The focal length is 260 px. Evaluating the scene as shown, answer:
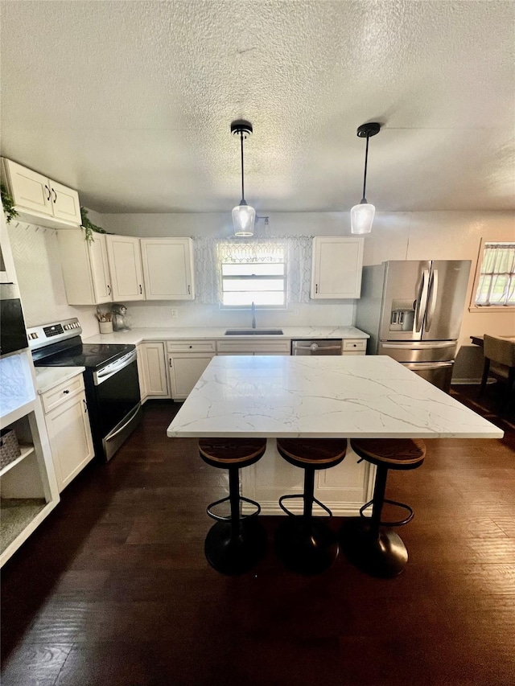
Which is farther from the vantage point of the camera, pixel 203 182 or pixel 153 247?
pixel 153 247

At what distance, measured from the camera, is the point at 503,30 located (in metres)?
0.92

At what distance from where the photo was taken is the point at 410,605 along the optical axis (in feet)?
4.22

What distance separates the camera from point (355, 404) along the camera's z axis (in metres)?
1.39

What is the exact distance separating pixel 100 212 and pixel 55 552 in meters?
3.62

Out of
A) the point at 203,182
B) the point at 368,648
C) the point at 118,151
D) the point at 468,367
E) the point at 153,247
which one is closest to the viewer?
the point at 368,648

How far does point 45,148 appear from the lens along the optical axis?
1717 mm

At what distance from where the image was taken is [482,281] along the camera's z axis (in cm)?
376

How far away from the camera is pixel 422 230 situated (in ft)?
11.9

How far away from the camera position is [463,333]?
386 centimetres

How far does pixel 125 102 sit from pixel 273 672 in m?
2.64

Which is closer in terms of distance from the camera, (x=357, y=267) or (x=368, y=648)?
(x=368, y=648)

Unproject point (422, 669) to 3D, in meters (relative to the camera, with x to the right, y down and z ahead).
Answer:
(0.68, 1.34, 1.07)

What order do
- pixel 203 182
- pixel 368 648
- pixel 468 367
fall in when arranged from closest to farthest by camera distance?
pixel 368 648, pixel 203 182, pixel 468 367

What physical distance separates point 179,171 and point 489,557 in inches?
132

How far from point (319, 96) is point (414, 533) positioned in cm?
251

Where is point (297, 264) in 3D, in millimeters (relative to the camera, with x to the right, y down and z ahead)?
(558, -1105, 3652)

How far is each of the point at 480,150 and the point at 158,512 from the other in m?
3.39

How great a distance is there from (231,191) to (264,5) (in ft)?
6.28

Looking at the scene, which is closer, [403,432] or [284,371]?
[403,432]

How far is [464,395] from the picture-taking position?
3578 mm

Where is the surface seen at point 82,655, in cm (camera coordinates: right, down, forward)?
(-75, 135, 112)

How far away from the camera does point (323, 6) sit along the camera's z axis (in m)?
0.83
